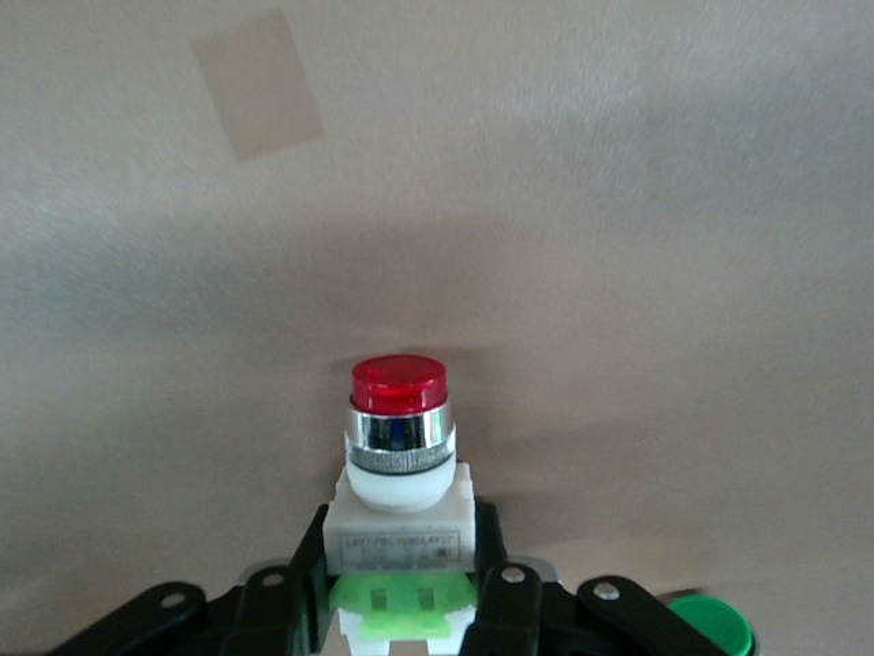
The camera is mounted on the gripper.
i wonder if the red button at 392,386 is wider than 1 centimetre yes
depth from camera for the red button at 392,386 0.124 metres
